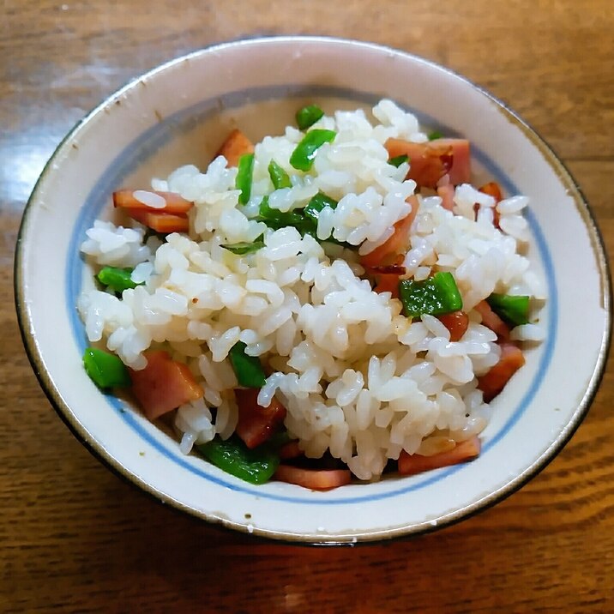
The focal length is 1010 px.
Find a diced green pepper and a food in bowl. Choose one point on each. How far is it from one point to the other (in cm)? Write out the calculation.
Diced green pepper: at (241, 459), depth ~ 21.8 cm
Food in bowl: at (318, 299), depth ~ 22.2 cm
Offset in the image plane ~ 3.8 cm
Depth offset = 22.2 - 21.8 = 0.4 cm
Total distance = sqrt(offset in the image plane**2 + depth offset**2) = sqrt(3.8**2 + 0.4**2) = 3.8 cm
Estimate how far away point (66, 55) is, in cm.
29.6
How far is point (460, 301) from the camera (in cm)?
22.2
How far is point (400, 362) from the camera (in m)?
0.22
